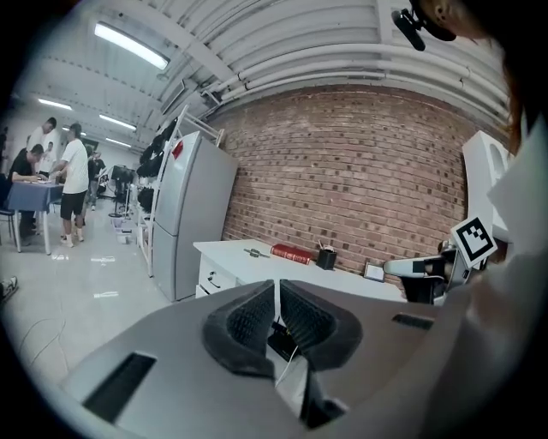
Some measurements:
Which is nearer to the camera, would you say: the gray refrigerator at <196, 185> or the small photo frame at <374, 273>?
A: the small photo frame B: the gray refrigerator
A
